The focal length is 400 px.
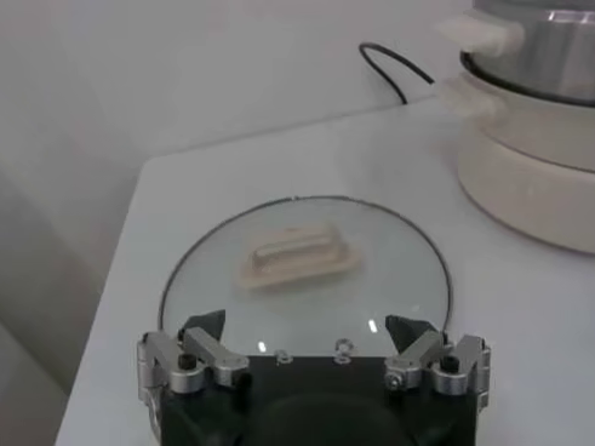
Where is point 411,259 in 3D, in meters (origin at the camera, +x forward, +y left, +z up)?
(0.401, -0.113, -0.037)

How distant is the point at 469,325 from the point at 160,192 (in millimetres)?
437

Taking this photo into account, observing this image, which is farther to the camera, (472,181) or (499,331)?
(472,181)

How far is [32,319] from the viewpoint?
812 mm

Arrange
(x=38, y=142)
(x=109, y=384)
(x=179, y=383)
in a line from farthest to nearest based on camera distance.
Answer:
(x=38, y=142) > (x=109, y=384) > (x=179, y=383)

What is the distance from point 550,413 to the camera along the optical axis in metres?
0.280

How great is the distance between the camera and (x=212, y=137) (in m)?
0.663

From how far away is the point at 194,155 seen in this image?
2.122ft

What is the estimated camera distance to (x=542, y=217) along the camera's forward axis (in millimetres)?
381

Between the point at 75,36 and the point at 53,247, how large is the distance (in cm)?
38.4

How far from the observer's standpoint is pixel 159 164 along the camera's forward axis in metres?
0.642

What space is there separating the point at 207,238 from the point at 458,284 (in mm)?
276

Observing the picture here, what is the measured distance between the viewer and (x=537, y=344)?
320mm

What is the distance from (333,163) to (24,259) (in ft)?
1.987

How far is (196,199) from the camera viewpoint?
547 millimetres

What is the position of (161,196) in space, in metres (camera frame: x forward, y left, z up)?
(0.562, 0.194, 0.037)

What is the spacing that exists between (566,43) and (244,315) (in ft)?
1.120

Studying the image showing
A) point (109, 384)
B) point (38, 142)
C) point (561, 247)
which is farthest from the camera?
point (38, 142)

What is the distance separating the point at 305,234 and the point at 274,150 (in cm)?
29.1

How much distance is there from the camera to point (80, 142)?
624 mm

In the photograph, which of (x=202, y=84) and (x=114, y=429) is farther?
(x=202, y=84)

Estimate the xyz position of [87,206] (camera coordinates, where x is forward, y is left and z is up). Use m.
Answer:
(0.690, 0.370, 0.029)

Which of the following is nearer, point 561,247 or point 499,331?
point 499,331
